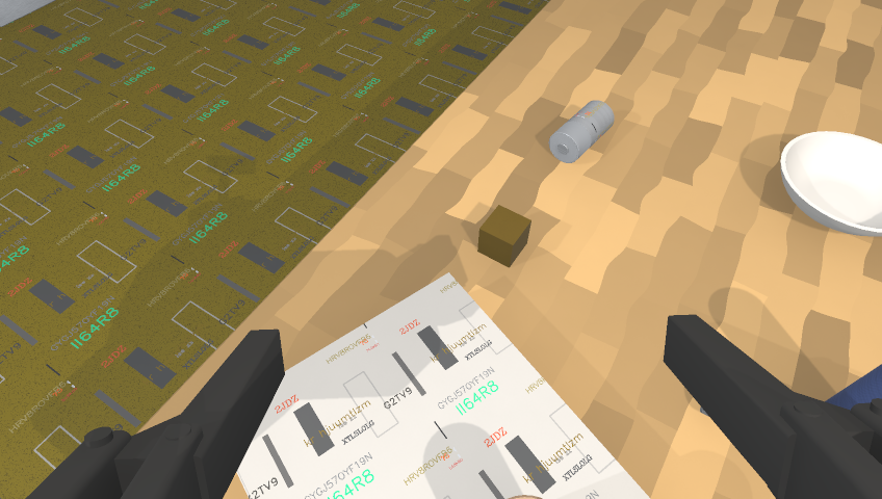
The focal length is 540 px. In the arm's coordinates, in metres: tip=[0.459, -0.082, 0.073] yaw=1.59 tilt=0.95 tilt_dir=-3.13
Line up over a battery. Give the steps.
Battery: at (581, 131)
Going straight down, the gripper lands at: (463, 462)
Offset right in the image ≈ 0.098 m
Offset up in the image ≈ 0.228 m
Image right, in the arm's axes = (cos(yaw), sin(yaw)) = (cos(1.59), sin(1.59)) = (-0.019, 1.000)
Image up, in the arm's axes = (-sin(yaw), cos(yaw)) = (-1.000, -0.019)
Move = offset right × image right + offset up × image up = 0.098 × (-0.019, 1.000) + 0.228 × (-1.000, -0.019) = (-0.230, 0.094) m
Target = tip + move = (0.459, -0.082) + (-0.230, 0.094) = (0.229, 0.012) m
Length of the move = √((-0.230)² + 0.094²) = 0.248 m
Lined up already (within 0.02 m)? 0.248 ≥ 0.02, so no
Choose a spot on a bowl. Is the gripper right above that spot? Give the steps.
Bowl: at (836, 180)
Going straight down, the gripper lands at: (463, 462)
Offset right in the image ≈ 0.281 m
Offset up in the image ≈ 0.193 m
Image right, in the arm's axes = (cos(yaw), sin(yaw)) = (cos(1.59), sin(1.59)) = (-0.019, 1.000)
Image up, in the arm's axes = (-sin(yaw), cos(yaw)) = (-1.000, -0.019)
Move = offset right × image right + offset up × image up = 0.281 × (-0.019, 1.000) + 0.193 × (-1.000, -0.019) = (-0.198, 0.277) m
Target = tip + move = (0.459, -0.082) + (-0.198, 0.277) = (0.261, 0.195) m
Length of the move = √((-0.198)² + 0.277²) = 0.340 m
Lined up (within 0.02 m)? 0.340 ≥ 0.02, so no
